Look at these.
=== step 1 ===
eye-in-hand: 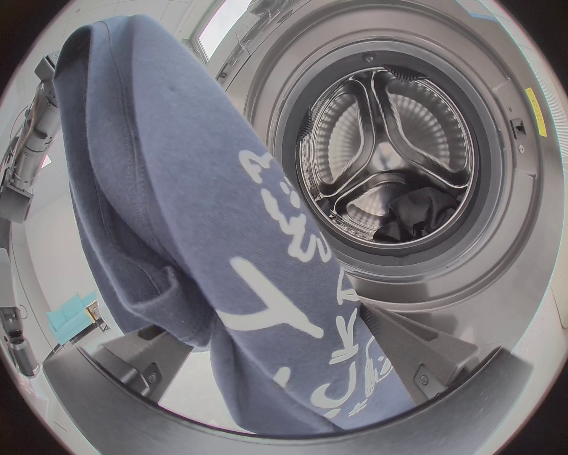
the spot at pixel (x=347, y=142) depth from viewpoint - 16.2 inches
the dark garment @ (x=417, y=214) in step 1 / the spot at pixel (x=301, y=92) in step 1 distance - 11.7 inches
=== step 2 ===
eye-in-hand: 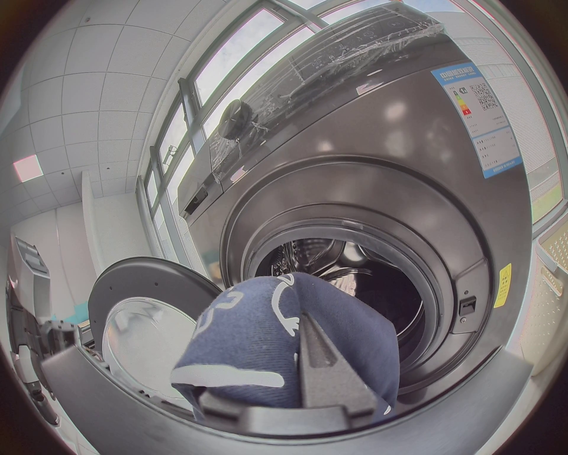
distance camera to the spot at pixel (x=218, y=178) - 9.9 inches
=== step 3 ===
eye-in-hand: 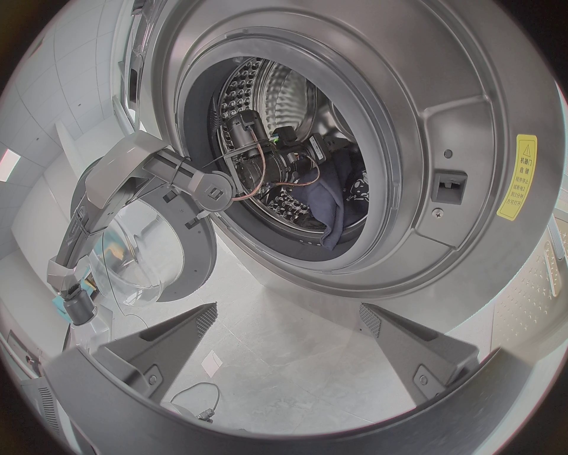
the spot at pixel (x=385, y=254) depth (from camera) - 5.2 inches
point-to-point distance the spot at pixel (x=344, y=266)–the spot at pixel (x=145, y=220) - 15.8 inches
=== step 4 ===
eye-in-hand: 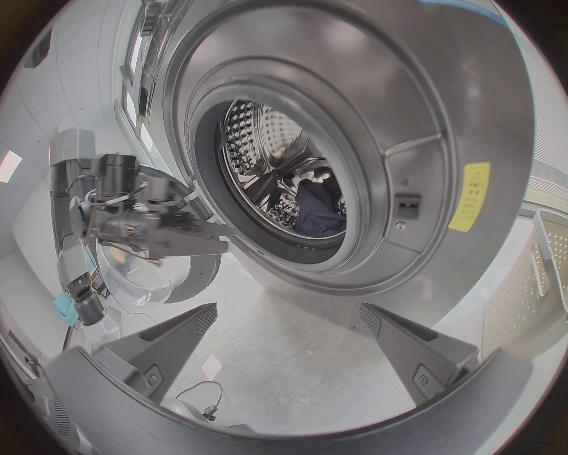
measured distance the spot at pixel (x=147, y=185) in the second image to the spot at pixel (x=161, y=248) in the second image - 58.6 inches
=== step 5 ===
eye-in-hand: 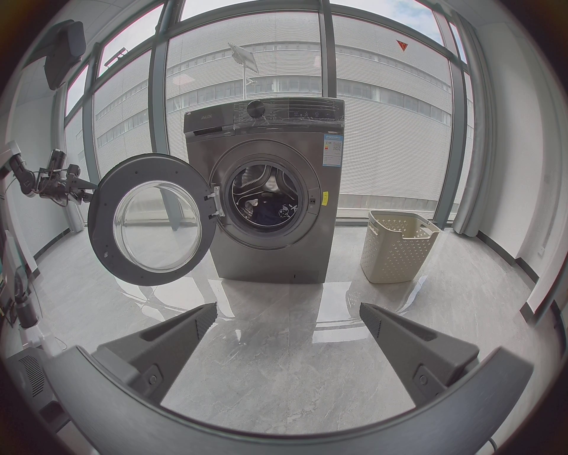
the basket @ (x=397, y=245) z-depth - 24.8 inches
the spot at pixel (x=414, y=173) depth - 46.6 inches
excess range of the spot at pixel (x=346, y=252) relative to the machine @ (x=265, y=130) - 22.9 inches
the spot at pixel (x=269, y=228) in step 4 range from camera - 15.7 inches
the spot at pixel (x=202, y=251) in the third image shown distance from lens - 13.9 inches
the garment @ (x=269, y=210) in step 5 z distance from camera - 26.5 inches
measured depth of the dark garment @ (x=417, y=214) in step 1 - 9.6 inches
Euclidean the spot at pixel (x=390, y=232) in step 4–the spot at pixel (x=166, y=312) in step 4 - 49.9 inches
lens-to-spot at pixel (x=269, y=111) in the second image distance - 6.6 inches
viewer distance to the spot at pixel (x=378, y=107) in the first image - 12.3 inches
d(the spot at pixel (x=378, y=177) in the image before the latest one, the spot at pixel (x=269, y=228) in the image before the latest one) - 12.5 inches
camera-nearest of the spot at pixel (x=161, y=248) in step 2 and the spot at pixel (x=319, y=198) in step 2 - the spot at pixel (x=319, y=198) in step 2
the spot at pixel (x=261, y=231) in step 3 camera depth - 13.4 inches
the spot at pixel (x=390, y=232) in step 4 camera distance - 5.0 inches
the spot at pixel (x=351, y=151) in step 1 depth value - 16.4 inches
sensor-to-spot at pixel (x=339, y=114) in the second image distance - 5.2 inches
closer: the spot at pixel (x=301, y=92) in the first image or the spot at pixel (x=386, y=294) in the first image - the spot at pixel (x=301, y=92) in the first image
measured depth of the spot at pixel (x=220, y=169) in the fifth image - 21.4 inches
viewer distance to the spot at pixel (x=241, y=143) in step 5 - 19.4 inches
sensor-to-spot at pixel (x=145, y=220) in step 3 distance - 10.6 inches
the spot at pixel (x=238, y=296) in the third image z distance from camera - 26.2 inches
